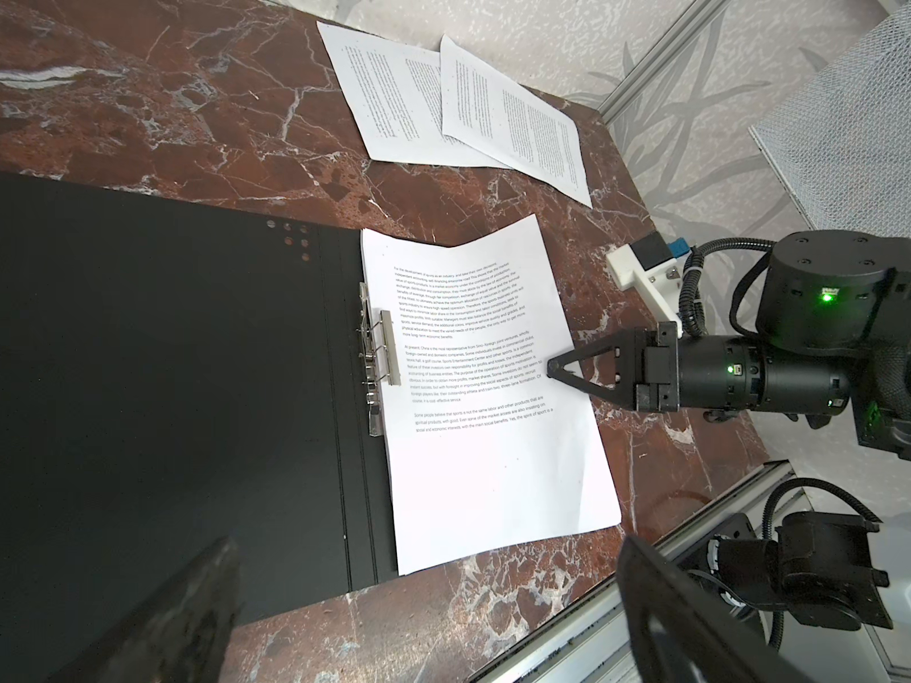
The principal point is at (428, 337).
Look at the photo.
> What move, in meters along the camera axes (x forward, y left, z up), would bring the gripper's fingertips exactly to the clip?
[0.253, 0.044, 0.029]
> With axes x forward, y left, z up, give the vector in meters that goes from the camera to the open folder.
[0.277, 0.201, -0.010]
